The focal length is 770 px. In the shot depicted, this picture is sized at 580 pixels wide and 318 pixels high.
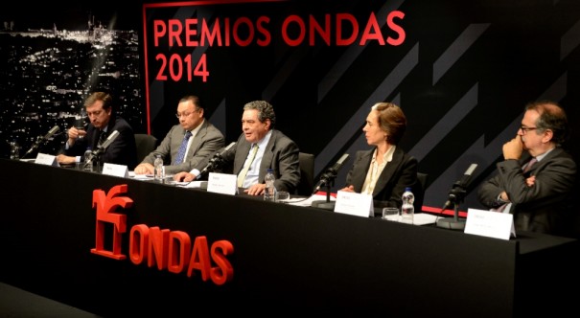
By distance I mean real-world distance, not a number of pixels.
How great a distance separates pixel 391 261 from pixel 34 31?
14.7 feet

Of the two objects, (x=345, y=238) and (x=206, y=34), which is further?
(x=206, y=34)

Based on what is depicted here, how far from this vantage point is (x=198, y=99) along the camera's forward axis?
5.23 m

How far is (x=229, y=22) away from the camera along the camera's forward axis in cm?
657

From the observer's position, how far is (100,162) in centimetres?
517

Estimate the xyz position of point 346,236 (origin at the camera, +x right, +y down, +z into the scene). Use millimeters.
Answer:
(235, 321, 3205)

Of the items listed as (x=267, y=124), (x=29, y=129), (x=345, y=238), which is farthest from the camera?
(x=29, y=129)

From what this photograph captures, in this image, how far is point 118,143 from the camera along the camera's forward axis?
5383mm

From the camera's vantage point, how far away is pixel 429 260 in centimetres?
291

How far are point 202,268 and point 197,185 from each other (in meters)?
0.62

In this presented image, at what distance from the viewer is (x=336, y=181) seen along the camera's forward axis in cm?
603

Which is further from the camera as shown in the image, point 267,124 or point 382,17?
point 382,17

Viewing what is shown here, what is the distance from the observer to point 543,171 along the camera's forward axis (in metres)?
3.55

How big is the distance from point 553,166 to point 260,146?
1.83 meters

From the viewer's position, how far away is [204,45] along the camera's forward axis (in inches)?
267

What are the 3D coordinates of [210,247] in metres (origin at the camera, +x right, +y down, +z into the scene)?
(-0.39, 0.44, 3.78)

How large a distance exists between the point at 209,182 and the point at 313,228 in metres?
0.80

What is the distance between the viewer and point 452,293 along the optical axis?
2.83 metres

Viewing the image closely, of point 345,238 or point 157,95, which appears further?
point 157,95

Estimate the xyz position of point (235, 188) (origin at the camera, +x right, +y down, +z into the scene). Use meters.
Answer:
(-0.27, 0.15, 3.83)

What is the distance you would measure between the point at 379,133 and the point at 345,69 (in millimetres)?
1845

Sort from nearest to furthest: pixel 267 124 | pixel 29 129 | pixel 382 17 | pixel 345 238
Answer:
pixel 345 238, pixel 267 124, pixel 382 17, pixel 29 129

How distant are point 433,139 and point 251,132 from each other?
144 centimetres
